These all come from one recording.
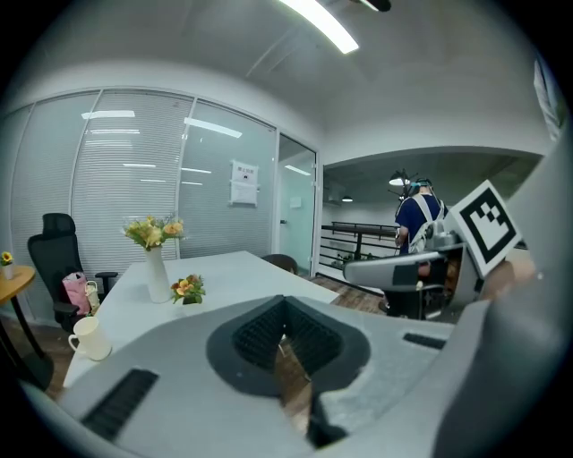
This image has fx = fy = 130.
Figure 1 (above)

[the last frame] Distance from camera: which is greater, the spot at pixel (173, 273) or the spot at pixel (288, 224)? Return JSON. {"result": "spot at pixel (288, 224)"}
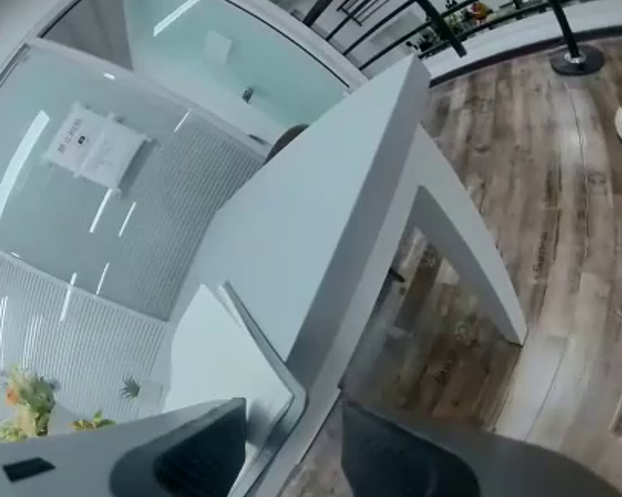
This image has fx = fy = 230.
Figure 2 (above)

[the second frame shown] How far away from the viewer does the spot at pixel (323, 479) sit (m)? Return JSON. {"result_m": 0.68}
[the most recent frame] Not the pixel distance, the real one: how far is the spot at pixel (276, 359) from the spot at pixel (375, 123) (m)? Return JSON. {"result_m": 0.15}
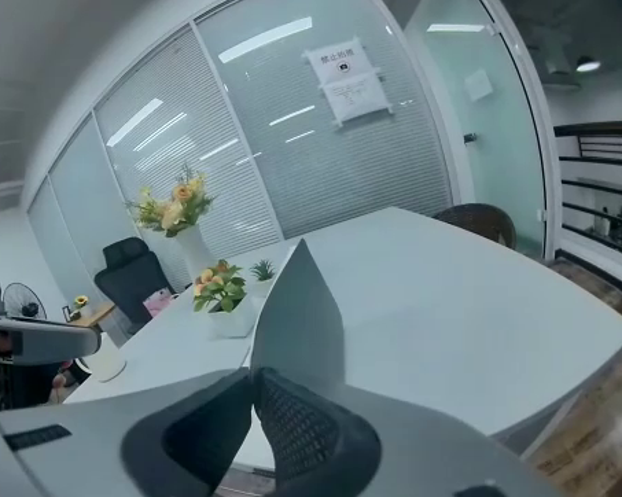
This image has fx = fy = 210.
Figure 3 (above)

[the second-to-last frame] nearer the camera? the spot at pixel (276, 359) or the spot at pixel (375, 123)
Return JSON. {"result": "spot at pixel (276, 359)"}
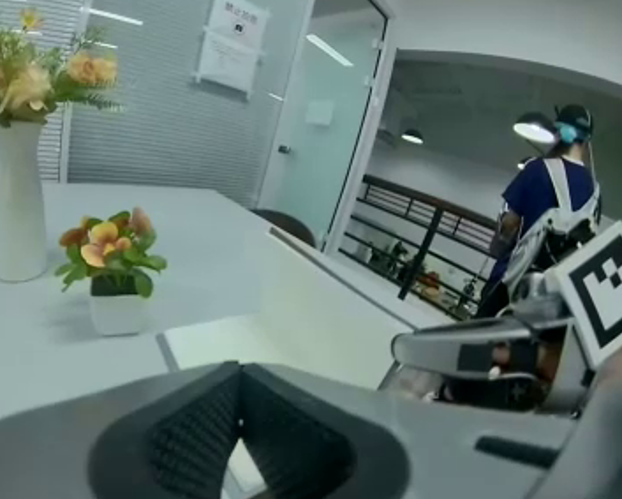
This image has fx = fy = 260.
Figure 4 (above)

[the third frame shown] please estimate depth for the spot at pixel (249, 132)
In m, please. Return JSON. {"result_m": 1.11}
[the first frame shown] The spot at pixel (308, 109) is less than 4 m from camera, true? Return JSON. {"result": true}
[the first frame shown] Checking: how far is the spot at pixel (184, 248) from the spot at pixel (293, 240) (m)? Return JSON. {"result_m": 1.94}
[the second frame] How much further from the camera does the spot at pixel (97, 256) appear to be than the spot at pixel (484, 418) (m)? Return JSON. {"result_m": 0.41}
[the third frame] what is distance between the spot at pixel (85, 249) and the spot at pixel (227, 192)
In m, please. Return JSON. {"result_m": 1.74}
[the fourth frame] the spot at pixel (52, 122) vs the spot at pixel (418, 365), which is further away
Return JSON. {"result": "spot at pixel (52, 122)"}
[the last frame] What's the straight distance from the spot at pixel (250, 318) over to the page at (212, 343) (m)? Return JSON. {"result_m": 0.08}
